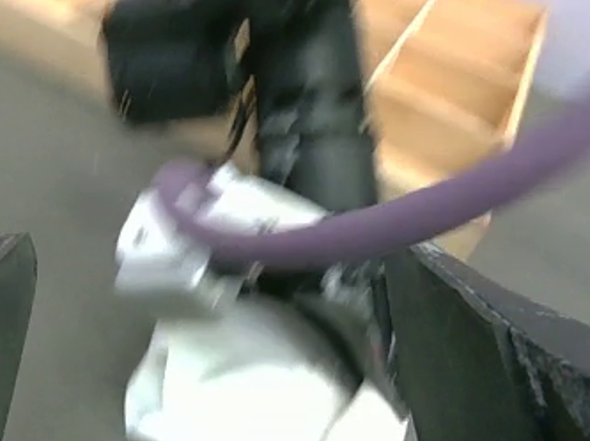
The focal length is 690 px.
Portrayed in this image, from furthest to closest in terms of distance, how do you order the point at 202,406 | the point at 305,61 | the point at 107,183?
the point at 107,183 > the point at 202,406 > the point at 305,61

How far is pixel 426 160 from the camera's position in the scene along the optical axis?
563 millimetres

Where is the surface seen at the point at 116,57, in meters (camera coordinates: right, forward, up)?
(-0.086, 0.319, 0.078)

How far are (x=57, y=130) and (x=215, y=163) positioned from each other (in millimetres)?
114

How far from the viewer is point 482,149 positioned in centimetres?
54.3

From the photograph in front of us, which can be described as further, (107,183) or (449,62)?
(449,62)

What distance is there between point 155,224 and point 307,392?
146mm

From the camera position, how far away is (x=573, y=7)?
768mm

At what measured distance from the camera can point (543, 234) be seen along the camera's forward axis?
545 mm

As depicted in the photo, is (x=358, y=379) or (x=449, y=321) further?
(x=358, y=379)

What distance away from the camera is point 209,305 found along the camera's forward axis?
0.242 metres

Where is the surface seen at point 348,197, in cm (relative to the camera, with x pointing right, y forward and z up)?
(2.2, 30.5, 1.0)

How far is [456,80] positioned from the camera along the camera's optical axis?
0.633 m

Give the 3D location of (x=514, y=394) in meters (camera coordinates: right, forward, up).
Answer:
(0.027, 0.091, -0.021)

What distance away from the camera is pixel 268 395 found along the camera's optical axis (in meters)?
0.354

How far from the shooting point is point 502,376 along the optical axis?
9.4cm

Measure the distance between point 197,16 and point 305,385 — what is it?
0.189 metres

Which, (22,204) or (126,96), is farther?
(22,204)

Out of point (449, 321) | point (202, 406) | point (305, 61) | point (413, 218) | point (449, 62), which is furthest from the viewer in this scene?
point (449, 62)

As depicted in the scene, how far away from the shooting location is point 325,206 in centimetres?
30.1

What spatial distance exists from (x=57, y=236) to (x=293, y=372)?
0.157 m

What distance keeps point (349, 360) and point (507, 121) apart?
30.9 cm

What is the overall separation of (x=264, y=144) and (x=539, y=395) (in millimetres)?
240
